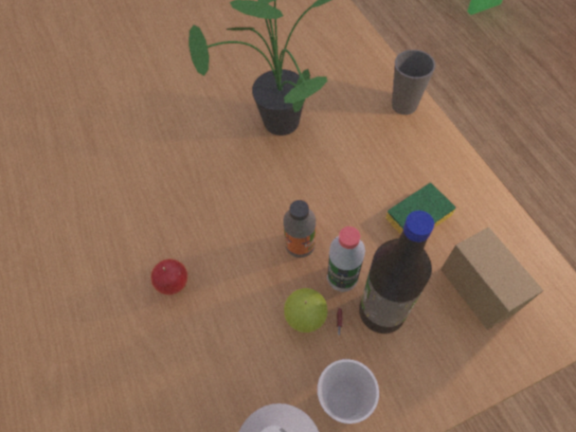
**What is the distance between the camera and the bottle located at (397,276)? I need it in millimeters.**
588

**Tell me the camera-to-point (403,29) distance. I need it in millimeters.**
2241

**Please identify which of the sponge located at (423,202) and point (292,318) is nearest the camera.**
point (292,318)

